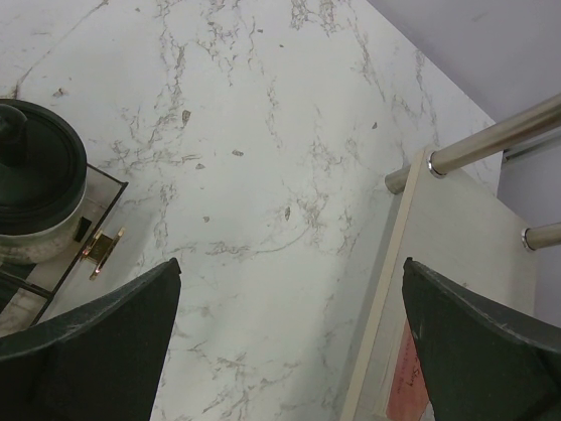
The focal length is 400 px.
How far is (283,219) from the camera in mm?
377

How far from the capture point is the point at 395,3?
0.533m

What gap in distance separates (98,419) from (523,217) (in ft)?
2.020

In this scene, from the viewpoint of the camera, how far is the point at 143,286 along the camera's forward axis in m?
0.117

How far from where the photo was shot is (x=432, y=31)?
0.544m

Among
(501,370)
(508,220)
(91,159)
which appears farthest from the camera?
(508,220)

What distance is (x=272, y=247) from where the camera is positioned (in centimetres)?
36.4

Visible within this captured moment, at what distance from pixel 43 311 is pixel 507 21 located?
0.591m

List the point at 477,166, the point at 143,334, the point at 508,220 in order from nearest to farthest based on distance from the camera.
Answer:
the point at 143,334 < the point at 508,220 < the point at 477,166

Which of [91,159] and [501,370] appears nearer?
[501,370]

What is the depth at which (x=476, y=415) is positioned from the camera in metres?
0.088

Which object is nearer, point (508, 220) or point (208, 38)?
point (208, 38)

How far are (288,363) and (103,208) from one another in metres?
0.199

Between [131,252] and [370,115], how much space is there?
12.39 inches

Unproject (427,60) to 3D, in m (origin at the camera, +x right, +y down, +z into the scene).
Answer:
(0.213, -0.216, 0.562)

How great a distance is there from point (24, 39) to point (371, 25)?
0.399 meters

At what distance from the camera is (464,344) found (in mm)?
94

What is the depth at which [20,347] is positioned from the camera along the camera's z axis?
7.5 cm

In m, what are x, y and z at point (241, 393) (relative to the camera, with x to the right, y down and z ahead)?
(-0.031, 0.147, 0.315)

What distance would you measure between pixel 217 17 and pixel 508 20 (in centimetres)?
37.2

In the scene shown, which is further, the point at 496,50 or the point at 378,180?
the point at 496,50

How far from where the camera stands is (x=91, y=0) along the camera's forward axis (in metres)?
0.347

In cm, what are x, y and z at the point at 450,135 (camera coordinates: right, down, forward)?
(23.8, -10.5, 54.1)
